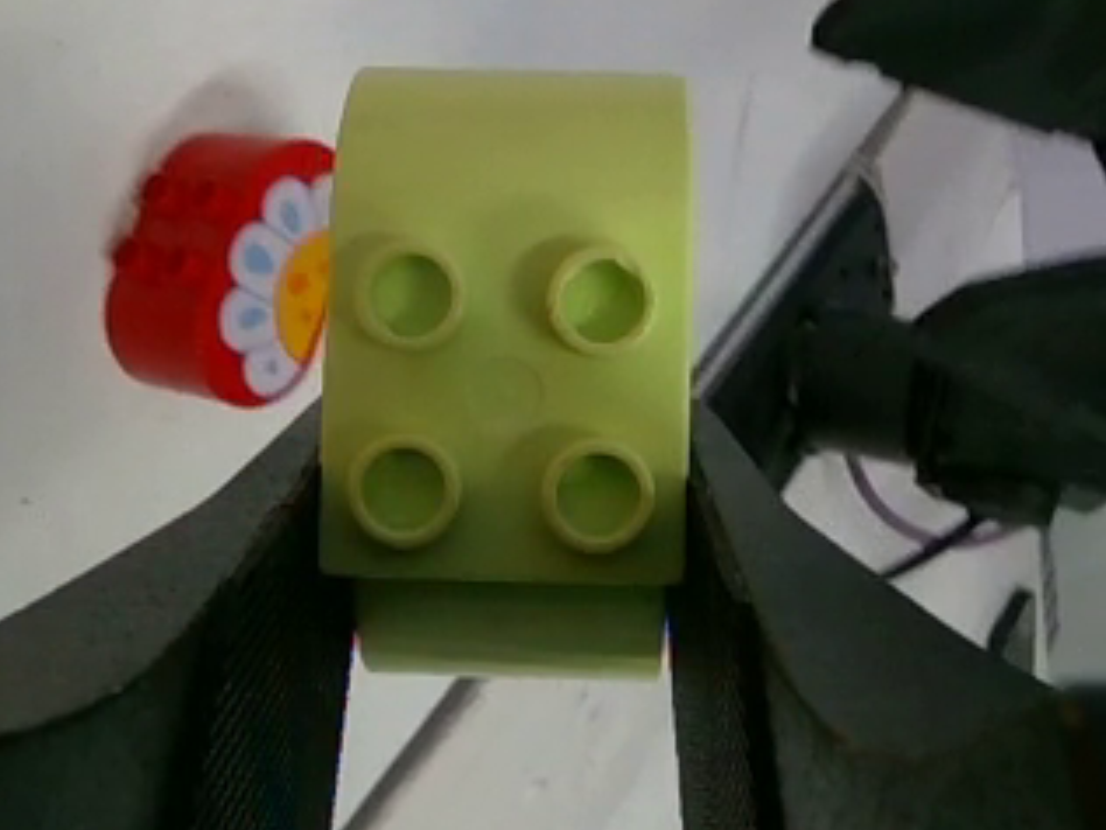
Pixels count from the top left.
From the camera, how far is the yellow-green lego located at (509, 330) in cm? -> 11.6cm
Quick question, how long is the yellow-green lego located at (509, 330) in cm? -> 5.4cm
What's the actual width across the yellow-green lego located at (509, 330) in cm? -> 3.0cm
